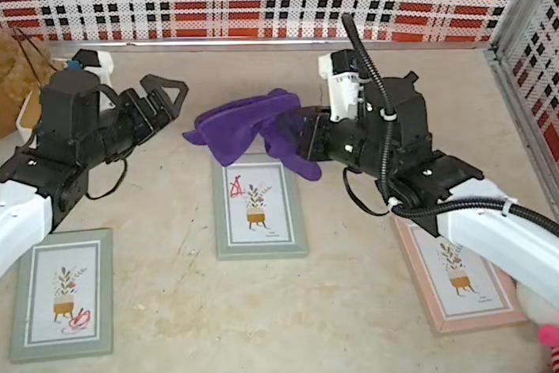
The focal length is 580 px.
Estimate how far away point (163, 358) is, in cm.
83.8
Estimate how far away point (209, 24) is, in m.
1.270
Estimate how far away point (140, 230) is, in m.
0.971
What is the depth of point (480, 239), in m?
0.561
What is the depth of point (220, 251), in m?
0.933
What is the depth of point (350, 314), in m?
0.878
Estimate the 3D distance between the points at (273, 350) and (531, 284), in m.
0.441
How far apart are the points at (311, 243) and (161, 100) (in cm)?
38.9
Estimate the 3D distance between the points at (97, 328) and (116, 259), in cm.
11.8
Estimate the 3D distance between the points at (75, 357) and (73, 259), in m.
0.145
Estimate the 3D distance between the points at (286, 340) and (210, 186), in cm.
28.4
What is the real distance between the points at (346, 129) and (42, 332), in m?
0.529
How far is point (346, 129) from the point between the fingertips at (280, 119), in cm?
12.8
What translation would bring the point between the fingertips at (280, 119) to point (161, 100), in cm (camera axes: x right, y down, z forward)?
-16.3, -2.7, -10.3
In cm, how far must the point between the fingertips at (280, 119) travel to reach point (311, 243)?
24.2
